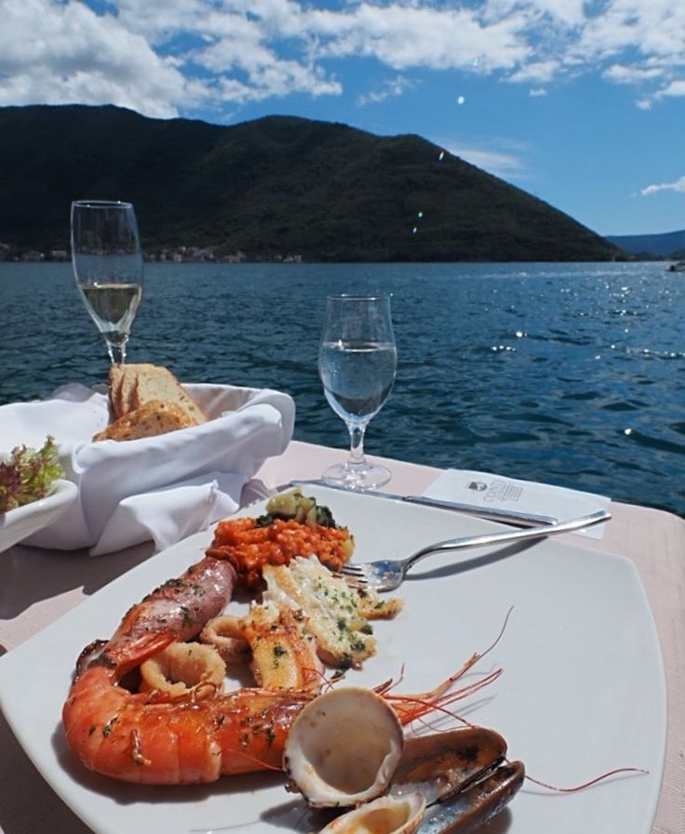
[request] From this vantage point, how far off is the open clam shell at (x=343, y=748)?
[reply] 44.7 centimeters
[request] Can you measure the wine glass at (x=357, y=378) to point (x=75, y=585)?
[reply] 28.0 centimeters
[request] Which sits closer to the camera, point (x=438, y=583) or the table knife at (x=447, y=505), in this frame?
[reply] Point (x=438, y=583)
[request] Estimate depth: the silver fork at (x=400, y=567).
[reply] 60.1 centimeters
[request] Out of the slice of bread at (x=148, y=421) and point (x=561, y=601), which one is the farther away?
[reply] The slice of bread at (x=148, y=421)
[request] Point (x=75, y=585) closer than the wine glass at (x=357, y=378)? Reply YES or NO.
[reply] YES
